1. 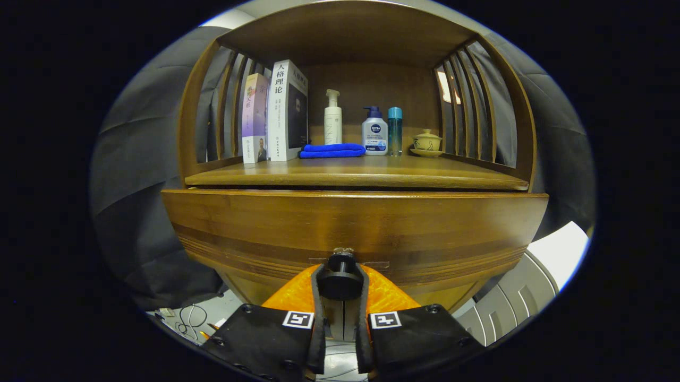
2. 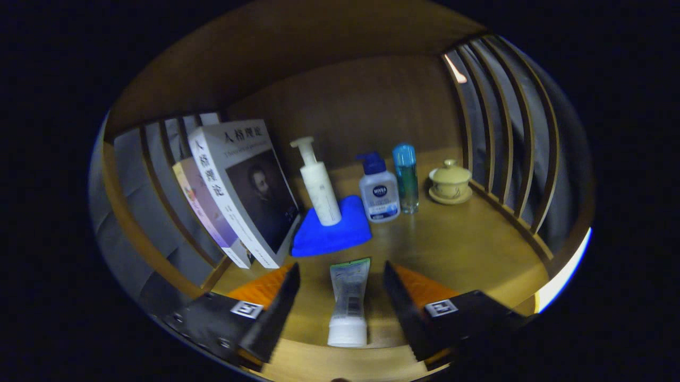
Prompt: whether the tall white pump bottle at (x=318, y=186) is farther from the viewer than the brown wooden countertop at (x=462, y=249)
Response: yes

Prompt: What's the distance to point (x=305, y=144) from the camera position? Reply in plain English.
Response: Around 25.1 cm.

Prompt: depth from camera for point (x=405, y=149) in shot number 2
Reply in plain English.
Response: It's roughly 24.2 cm from the lens.

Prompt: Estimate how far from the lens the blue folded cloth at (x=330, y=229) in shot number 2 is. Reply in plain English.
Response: Close to 28.6 cm.

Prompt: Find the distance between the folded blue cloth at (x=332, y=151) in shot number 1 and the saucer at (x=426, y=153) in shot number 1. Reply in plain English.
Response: Straight line: 23.4 cm.

